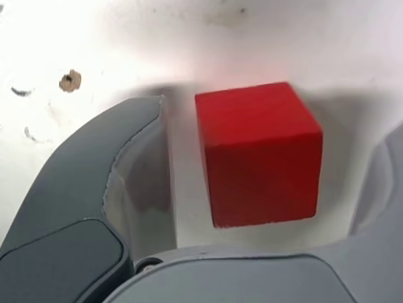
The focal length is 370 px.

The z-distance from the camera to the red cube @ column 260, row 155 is 13 cm.
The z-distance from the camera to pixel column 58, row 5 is 13 cm.
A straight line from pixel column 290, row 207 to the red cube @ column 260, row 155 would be 3 cm long.
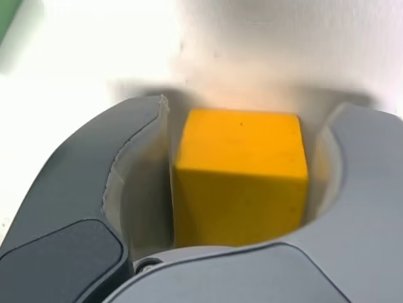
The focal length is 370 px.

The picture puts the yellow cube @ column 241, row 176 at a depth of 11 cm.
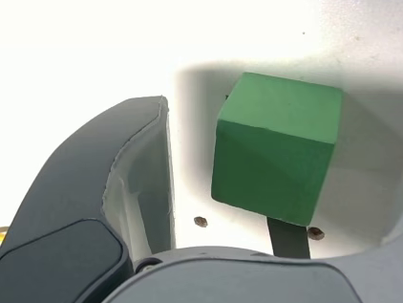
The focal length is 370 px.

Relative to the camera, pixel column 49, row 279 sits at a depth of 6 cm.
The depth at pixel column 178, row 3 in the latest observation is 15 cm.
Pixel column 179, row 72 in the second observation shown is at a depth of 14 cm.
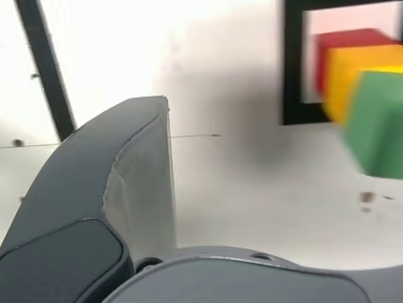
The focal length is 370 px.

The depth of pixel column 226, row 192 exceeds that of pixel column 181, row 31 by 8 cm.
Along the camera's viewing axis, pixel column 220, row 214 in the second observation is 12 cm out.
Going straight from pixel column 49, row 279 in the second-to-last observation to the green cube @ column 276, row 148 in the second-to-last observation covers 9 cm.
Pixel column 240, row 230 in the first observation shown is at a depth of 20 cm.
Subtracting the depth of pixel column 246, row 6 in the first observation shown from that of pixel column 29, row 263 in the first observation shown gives -7 cm.
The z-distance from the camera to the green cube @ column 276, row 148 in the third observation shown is 13 cm.
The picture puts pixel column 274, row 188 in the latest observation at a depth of 34 cm.
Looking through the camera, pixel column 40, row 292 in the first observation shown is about 6 cm away.
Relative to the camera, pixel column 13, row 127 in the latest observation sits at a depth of 31 cm.
